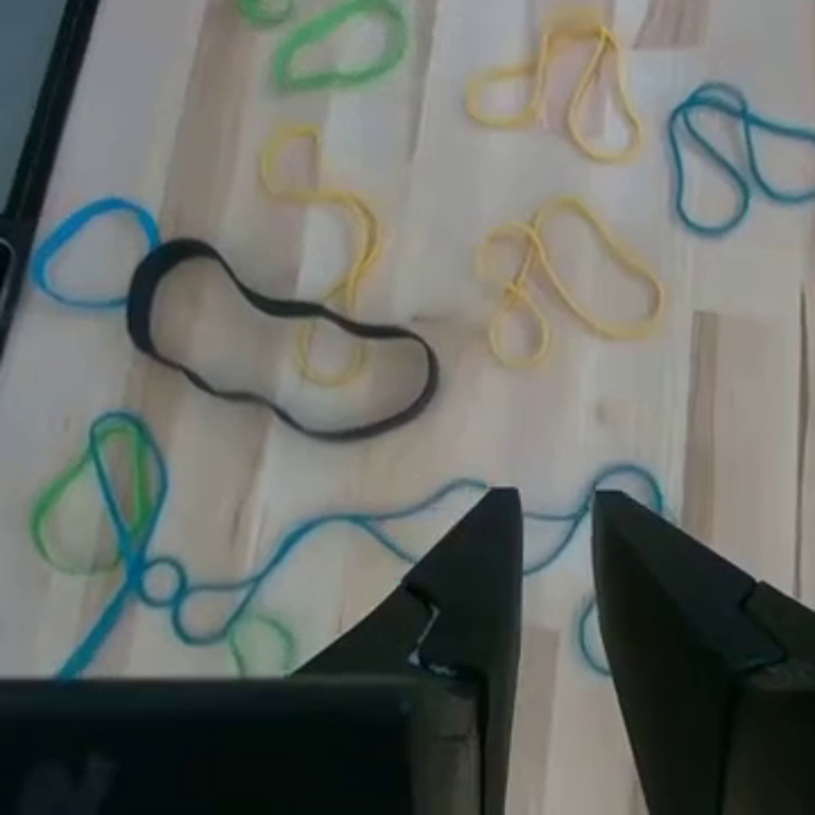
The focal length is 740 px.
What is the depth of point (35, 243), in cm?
35.7
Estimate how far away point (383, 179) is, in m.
0.343
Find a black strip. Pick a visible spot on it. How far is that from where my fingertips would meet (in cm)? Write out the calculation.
Where the fingertips would meet: at (571, 528), depth ≈ 10.9 cm
Black strip: at (184, 250), depth ≈ 34.5 cm
Forward = object depth - fingertip depth = 34.5 - 10.9 = 23.6 cm
Right of the fingertips ≈ -15.8 cm
Down from the fingertips ≈ -9.0 cm
Distance = √(forward² + right² + down²) = √(23.6² + (-15.8)² + (-9.0)²) = 29.8 cm
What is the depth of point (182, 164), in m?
0.359
